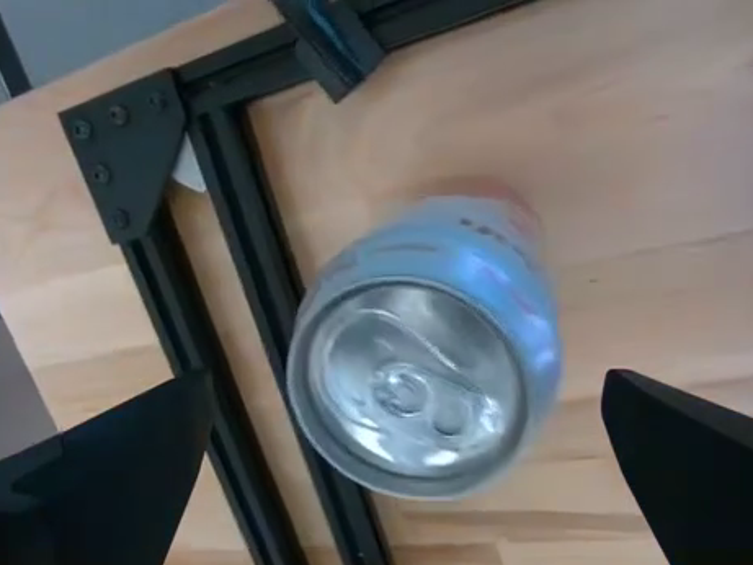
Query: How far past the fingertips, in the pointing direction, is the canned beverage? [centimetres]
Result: 0.7 cm
